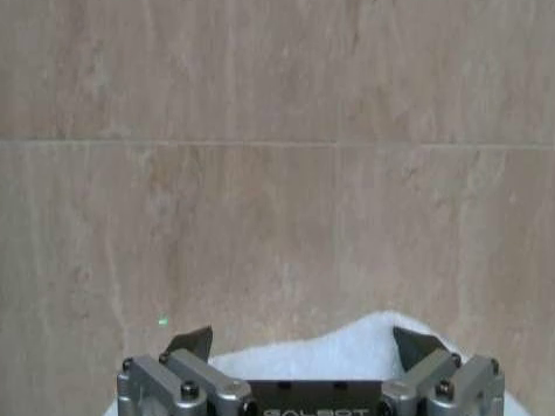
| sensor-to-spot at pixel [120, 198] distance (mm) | 229 |
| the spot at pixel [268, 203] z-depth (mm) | 229 |
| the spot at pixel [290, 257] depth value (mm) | 236 |
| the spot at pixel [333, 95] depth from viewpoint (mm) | 218 |
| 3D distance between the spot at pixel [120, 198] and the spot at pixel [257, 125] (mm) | 89 |
